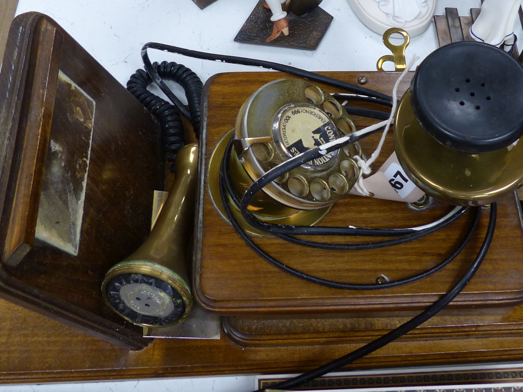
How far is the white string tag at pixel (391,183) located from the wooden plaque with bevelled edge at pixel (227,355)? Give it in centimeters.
roughly 19.1 centimeters
